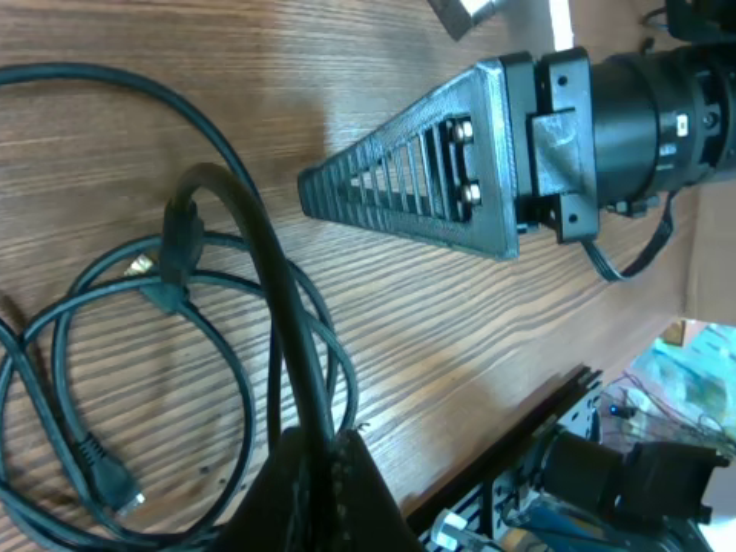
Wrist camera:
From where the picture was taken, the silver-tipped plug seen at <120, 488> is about 0.214 m away.
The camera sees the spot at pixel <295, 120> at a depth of 0.255 m.
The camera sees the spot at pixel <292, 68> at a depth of 0.249 m.
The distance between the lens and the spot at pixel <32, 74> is 0.167 m.
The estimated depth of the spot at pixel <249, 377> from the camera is 0.260 m.
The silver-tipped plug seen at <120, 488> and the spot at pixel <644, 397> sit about 2.568 m from each other.
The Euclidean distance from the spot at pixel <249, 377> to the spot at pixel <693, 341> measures 2.357 m.
